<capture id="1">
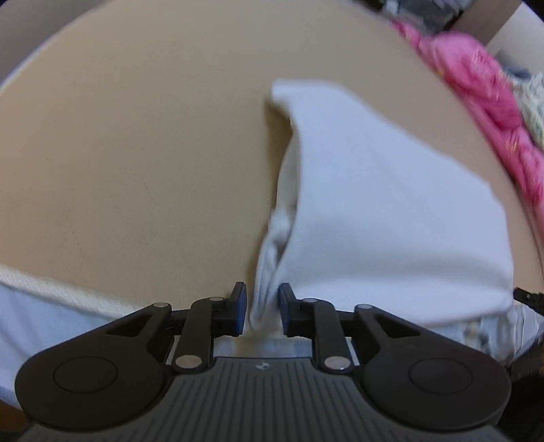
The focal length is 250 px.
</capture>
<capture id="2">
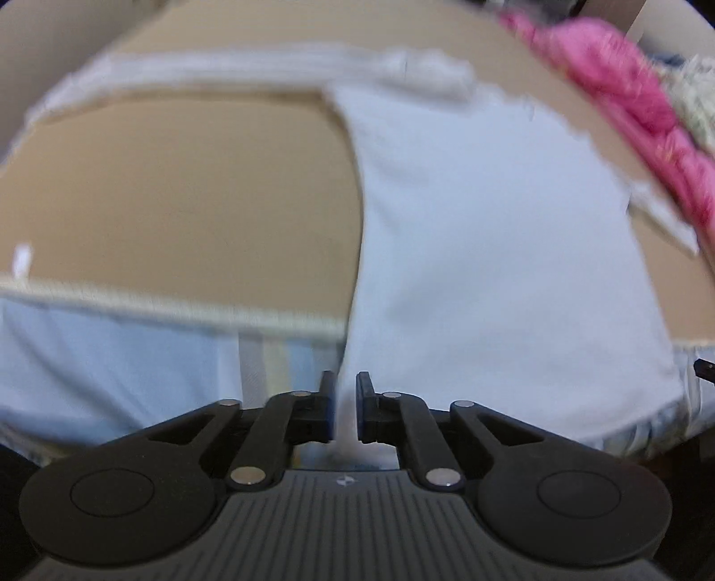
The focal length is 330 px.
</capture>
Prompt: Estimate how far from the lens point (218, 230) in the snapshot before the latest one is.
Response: About 18.7 cm.

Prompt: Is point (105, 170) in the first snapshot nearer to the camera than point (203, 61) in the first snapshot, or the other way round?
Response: That would be point (105, 170) in the first snapshot.

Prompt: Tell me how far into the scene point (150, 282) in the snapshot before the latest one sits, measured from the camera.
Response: 15.6 cm, roughly.

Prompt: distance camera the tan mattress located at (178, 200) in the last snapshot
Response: About 23.9 cm.

